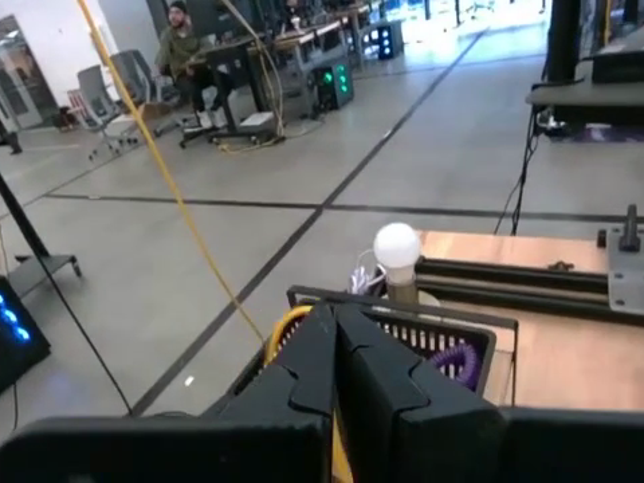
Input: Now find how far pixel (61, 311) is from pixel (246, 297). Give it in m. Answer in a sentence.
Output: They're about 1.18m apart.
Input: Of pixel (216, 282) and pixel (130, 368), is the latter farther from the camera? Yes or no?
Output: no
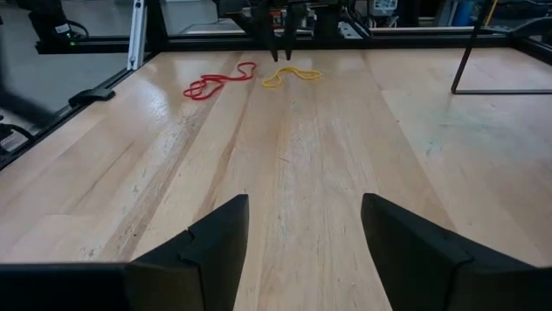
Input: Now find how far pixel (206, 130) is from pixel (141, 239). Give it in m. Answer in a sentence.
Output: They're about 0.16m apart.
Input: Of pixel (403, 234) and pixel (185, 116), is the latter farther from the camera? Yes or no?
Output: yes
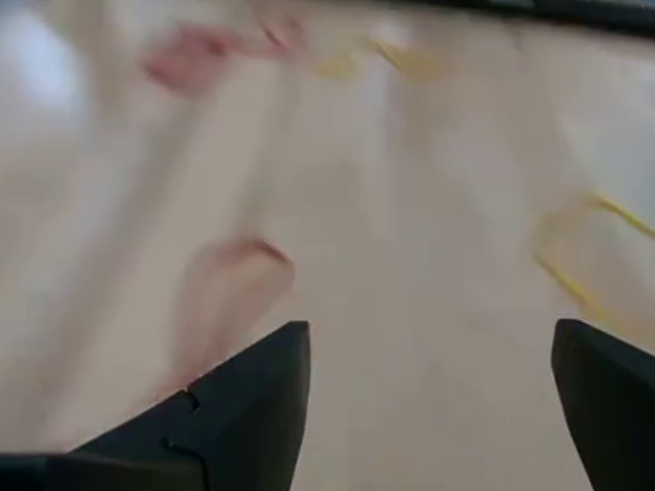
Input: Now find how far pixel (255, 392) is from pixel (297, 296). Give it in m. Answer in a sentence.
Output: They're about 0.16m apart.
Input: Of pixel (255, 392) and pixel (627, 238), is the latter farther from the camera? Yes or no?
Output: yes
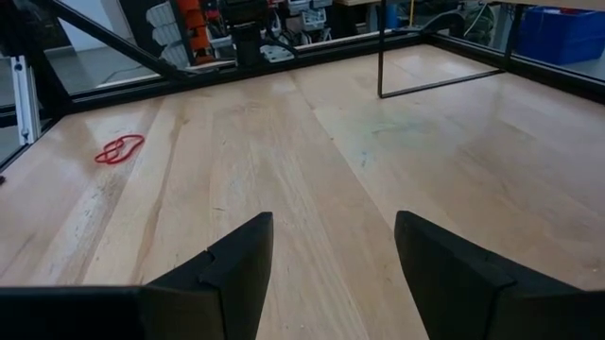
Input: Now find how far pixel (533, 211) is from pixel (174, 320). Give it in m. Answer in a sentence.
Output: They're about 0.27m apart.
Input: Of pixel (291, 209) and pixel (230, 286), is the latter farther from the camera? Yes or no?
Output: no
